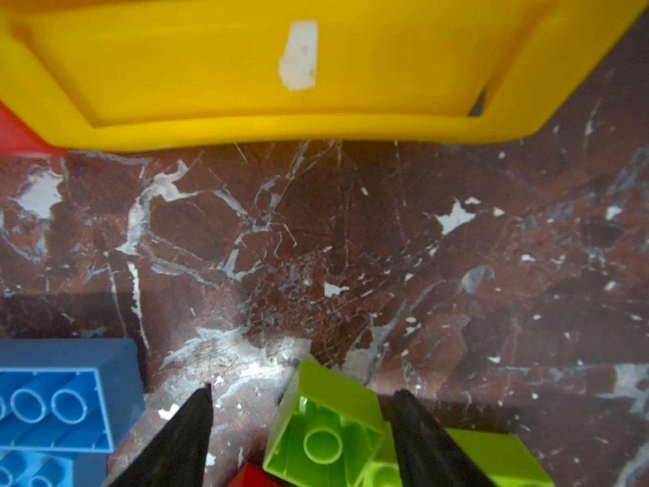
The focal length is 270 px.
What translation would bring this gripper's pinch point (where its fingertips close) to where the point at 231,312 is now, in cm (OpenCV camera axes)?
(-2.7, -2.5, 1.4)

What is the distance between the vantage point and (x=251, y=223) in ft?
0.332

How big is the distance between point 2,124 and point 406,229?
117 mm

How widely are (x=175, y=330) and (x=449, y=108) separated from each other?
117 millimetres

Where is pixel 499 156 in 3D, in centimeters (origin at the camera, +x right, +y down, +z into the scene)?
(5.8, -2.7, 10.0)

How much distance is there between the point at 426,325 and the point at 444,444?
1.75 inches

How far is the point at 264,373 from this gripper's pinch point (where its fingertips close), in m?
0.024

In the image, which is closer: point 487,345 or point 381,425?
point 381,425

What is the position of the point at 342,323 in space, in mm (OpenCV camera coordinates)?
(6, 29, 109)

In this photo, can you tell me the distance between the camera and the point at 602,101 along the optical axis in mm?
98

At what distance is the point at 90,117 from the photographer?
0.061m

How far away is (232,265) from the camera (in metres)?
0.104

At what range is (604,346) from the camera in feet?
0.370

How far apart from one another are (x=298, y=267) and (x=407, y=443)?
0.201ft

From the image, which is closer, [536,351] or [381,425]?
[381,425]

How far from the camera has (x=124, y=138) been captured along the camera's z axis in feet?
0.213

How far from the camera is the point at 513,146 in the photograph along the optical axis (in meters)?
0.099

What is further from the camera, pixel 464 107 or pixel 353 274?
pixel 353 274

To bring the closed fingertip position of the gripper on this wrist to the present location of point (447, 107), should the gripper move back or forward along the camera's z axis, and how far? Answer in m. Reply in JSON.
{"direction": "back", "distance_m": 0.029}

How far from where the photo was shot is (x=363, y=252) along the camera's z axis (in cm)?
10.4

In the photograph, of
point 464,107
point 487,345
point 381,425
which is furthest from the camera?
point 487,345

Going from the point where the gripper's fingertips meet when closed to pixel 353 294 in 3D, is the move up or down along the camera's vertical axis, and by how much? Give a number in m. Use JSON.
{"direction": "up", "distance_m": 0.033}

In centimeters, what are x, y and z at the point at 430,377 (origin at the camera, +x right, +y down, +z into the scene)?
(4.1, 5.0, 11.4)

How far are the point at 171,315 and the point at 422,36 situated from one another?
116 mm

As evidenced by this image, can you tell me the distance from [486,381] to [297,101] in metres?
0.119

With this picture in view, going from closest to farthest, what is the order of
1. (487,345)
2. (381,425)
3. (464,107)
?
(464,107), (381,425), (487,345)

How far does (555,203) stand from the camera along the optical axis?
0.103 meters
